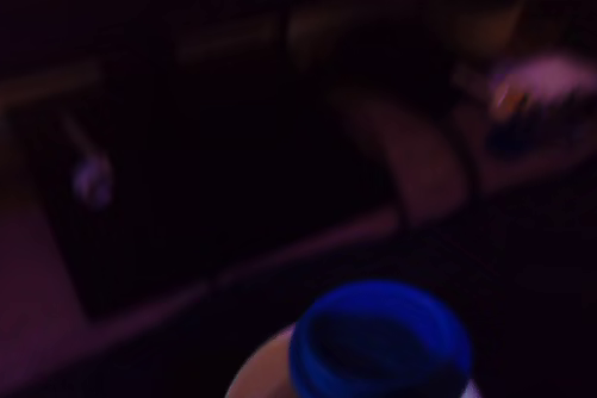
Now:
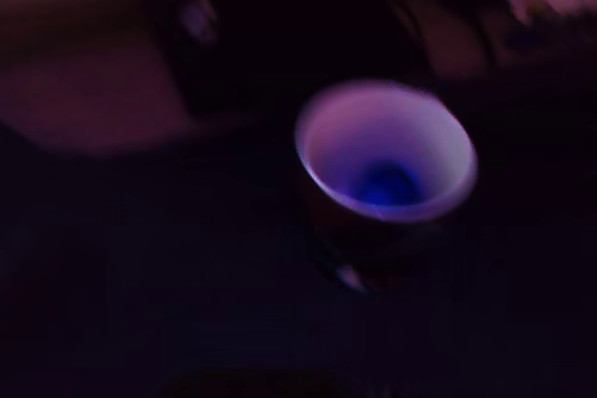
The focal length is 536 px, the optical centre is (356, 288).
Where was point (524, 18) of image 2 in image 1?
[505, 114]
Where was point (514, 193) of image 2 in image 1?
[530, 383]
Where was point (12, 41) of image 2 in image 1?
out of view
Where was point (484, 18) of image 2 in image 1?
[457, 119]
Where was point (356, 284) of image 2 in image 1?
out of view
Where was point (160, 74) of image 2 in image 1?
[44, 259]
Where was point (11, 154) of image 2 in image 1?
out of view
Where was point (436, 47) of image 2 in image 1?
[403, 169]
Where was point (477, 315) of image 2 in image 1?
out of view
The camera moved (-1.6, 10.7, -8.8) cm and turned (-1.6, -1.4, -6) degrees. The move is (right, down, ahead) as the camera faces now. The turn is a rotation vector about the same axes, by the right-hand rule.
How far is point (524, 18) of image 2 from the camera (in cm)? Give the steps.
In image 1: (505, 114)
Lens distortion: small
With the camera's turn undone = (505, 114) rotated by (1.6, 1.4, 6) degrees = (539, 114)
Disparity in y = 114 − 18 = 96 px
Pixels from centre = 114 − 288 = -174 px
Depth = (focal length × move down − pixels from centre × move ahead) / disparity = (536 × 10.7 − (-174) × (-8.8)) / 96 = (5735.2 − 1531.2) / 96 = 4204 / 96 = 43.8 cm
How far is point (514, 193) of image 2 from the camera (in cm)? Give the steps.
In image 1: (530, 383)
Lens distortion: small
With the camera's turn undone = (530, 383) rotated by (1.6, 1.4, 6) degrees = (533, 387)
Disparity in y = 387 − 193 = 194 px
Pixels from centre = 387 − 288 = 99 px
Depth = (focal length × move down − pixels from centre × move ahead) / disparity = (536 × 10.7 − 99 × (-8.8)) / 194 = (5735.2 − (-871.2)) / 194 = 6606.4 / 194 = 34.1 cm
